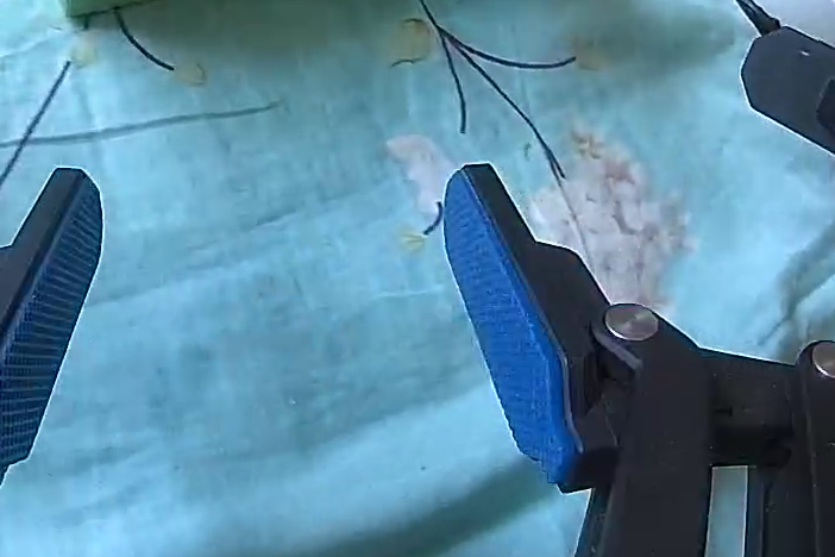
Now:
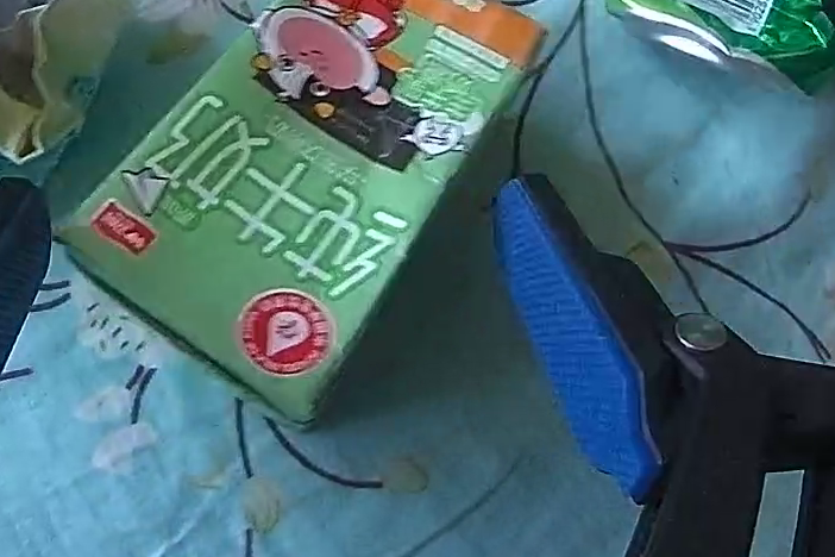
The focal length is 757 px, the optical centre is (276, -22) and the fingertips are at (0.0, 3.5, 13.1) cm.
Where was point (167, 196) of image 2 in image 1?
out of view
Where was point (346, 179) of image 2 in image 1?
out of view
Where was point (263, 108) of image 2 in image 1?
out of view
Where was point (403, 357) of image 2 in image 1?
[221, 6]
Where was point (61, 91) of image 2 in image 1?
out of view
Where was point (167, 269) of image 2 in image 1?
out of view
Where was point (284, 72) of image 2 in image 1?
out of view
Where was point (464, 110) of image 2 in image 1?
out of view
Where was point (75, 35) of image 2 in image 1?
out of view
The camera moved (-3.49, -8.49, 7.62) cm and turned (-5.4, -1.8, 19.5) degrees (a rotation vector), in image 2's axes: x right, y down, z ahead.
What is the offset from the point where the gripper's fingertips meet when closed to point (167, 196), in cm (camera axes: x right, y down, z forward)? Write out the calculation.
In image 1: out of view, so can't triangulate
Estimated depth ≈ 12.1 cm
Right of the camera = (x - centre x) × depth / focal length = (167 - 276) × 12.1 / 757 = -1.7 cm
Down from the camera = (y - centre y) × depth / focal length = (196 - (-22)) × 12.1 / 757 = 3.5 cm
From the fingertips = (right, down, depth) - fingertips = (-1.7, 3.5, 12.1) - (0.0, 3.5, 13.1) = (-1.7, 0.0, -1.0) cm
If I closed now, would that point be between the fingertips? yes
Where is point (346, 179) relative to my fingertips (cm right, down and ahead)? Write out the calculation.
In image 1: out of view, so can't triangulate
Estimated depth ≈ 12.3 cm
Right of the camera = (x - centre x) × depth / focal length = (346 - 276) × 12.3 / 757 = 1.1 cm
Down from the camera = (y - centre y) × depth / focal length = (179 - (-22)) × 12.3 / 757 = 3.3 cm
From the fingertips = (right, down, depth) - fingertips = (1.1, 3.3, 12.3) - (0.0, 3.5, 13.1) = (1.1, -0.2, -0.8) cm
If I closed now, would that point be between the fingertips? yes
